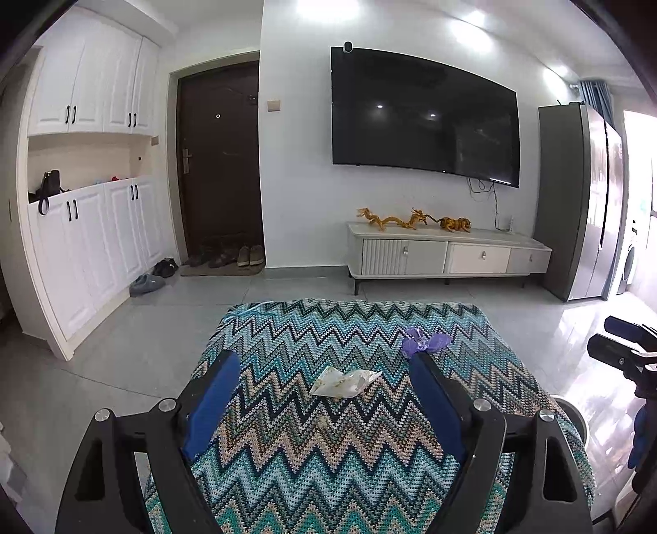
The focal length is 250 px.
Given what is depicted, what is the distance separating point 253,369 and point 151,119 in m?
2.46

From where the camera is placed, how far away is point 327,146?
4.784ft

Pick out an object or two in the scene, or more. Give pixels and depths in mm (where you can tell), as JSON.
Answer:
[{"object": "grey fridge", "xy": [583, 201]}, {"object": "crumpled purple wrapper", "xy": [425, 344]}, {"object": "wall TV", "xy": [425, 117], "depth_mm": 1321}, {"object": "zigzag cloth", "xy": [329, 460], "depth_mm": 245}, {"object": "crumpled white wrapper", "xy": [343, 382], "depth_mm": 318}, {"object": "low TV cabinet", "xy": [448, 257], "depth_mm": 1526}]

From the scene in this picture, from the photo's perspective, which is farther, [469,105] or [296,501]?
[469,105]

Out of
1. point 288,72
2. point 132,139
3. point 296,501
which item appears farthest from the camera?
point 132,139

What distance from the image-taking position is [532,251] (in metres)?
1.51

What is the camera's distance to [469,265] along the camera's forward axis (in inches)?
61.22

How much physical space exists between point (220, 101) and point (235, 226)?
1.27m

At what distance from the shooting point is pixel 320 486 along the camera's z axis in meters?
0.21

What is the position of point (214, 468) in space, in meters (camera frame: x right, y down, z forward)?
(-0.129, 0.215, 0.221)

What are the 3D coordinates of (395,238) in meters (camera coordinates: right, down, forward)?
(0.420, -0.286, 1.446)

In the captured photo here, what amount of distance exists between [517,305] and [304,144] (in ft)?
6.00

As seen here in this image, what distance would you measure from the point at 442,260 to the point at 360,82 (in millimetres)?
1288

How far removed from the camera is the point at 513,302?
146.1 centimetres

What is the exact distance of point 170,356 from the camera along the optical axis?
3.532 ft

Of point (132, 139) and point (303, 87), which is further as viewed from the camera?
point (132, 139)

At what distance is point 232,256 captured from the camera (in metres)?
2.14

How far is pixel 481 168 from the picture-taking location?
1.47 metres
